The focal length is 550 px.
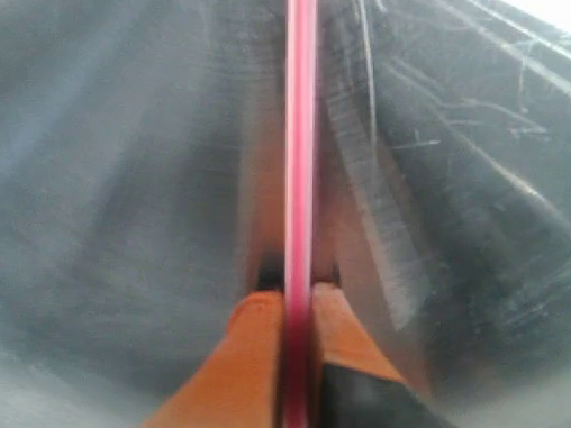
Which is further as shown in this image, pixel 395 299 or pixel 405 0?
pixel 395 299

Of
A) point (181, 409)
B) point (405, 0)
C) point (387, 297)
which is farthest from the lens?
point (387, 297)

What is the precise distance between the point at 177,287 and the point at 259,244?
0.070 feet

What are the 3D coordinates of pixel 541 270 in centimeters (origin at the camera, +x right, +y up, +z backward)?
(5.4, -1.2, -11.8)

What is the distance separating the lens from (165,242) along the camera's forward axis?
12.0 centimetres

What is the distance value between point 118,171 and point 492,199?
0.077 meters

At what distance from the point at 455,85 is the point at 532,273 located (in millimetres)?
44

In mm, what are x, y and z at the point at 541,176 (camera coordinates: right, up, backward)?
(51, 8, -111)

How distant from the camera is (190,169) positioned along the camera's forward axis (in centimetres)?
11.4

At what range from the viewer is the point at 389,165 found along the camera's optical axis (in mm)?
111

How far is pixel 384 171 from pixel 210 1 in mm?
47

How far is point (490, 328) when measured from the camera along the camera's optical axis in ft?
0.402

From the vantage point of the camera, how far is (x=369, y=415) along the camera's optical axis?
72 mm

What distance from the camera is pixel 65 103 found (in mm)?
111

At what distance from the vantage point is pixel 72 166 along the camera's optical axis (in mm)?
115

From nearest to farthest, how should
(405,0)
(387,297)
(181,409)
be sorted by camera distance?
(181,409) → (405,0) → (387,297)

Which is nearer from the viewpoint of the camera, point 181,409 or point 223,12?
point 181,409

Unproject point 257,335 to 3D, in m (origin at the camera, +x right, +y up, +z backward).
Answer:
(-0.005, -0.020, -0.094)

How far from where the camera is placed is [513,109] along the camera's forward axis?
107mm

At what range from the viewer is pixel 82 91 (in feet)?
0.362
